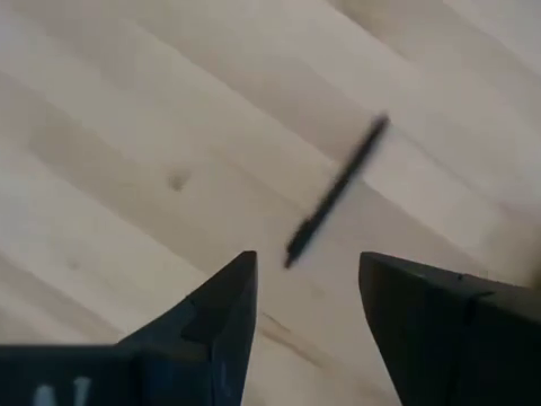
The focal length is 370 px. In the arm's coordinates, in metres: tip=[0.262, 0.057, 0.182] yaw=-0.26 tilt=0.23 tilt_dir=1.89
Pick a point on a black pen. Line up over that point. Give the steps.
Black pen: pixel (337, 192)
Where the gripper would land: (325, 184)
Offset right in the picture: about 0.010 m
Offset up in the picture: about -0.007 m
Picture right, in the arm's axes = (cos(yaw), sin(yaw)) = (cos(-0.26), sin(-0.26)) = (0.966, -0.257)
Picture up, in the arm's axes = (-sin(yaw), cos(yaw)) = (0.257, 0.966)
Move = offset right * picture right + offset up * picture up = 0.010 * (0.966, -0.257) + (-0.007) * (0.257, 0.966) = (0.008, -0.009) m
Target = tip + move = (0.262, 0.057) + (0.008, -0.009) = (0.270, 0.048) m
Distance to move = sqrt(0.008^2 + (-0.009)^2) = 0.012 m
Lined up already (within 0.02 m)? 0.012 < 0.02, so yes
